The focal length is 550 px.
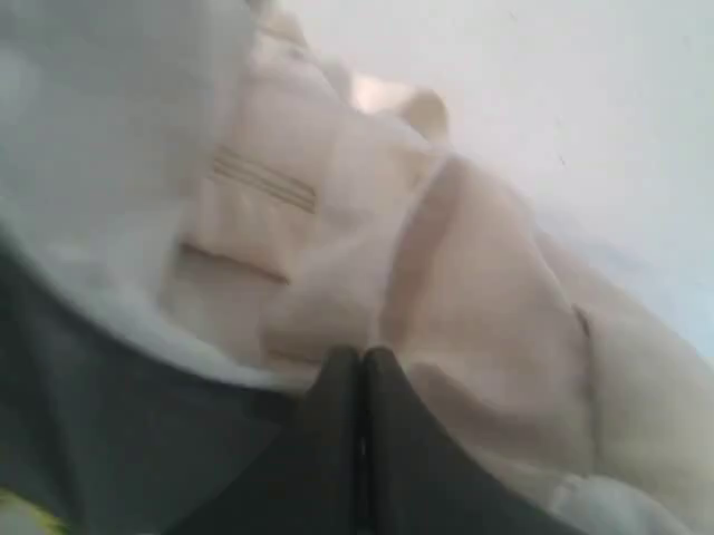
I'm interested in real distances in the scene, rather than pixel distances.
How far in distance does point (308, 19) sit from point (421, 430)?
0.287m

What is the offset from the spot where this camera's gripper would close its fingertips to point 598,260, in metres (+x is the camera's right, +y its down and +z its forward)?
(0.141, -0.024, 0.206)

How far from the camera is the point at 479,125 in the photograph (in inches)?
13.02

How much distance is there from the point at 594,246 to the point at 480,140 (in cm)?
9.2

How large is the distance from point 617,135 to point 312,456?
1.103 feet

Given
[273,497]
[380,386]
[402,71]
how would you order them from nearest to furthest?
[273,497], [380,386], [402,71]

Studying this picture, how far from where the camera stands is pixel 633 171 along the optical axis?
0.345m

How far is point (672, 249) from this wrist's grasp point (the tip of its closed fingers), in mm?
291

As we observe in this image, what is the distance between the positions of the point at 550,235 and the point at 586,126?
0.079 meters

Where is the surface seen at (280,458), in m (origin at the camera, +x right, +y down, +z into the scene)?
(-0.010, 0.029, 0.076)

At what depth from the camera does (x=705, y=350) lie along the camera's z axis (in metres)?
0.324

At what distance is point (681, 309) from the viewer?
32.8 centimetres

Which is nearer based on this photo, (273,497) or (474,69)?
(273,497)

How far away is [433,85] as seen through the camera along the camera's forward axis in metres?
0.329

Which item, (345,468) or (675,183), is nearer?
(345,468)

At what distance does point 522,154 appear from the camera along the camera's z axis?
0.332 metres

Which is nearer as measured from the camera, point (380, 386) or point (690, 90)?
point (380, 386)

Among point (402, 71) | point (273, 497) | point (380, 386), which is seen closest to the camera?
point (273, 497)

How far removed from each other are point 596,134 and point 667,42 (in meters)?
0.094

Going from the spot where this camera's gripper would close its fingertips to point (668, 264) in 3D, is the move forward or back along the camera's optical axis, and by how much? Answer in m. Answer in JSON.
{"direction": "forward", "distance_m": 0.214}

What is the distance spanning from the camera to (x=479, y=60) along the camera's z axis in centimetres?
34.0

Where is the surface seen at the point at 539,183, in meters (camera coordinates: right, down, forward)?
(0.110, -0.037, 0.330)

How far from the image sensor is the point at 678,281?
1.091 feet

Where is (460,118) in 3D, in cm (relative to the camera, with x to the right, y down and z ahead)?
(6.2, -7.5, 32.9)

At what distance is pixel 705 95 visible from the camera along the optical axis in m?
0.370

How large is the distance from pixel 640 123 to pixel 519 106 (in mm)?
84
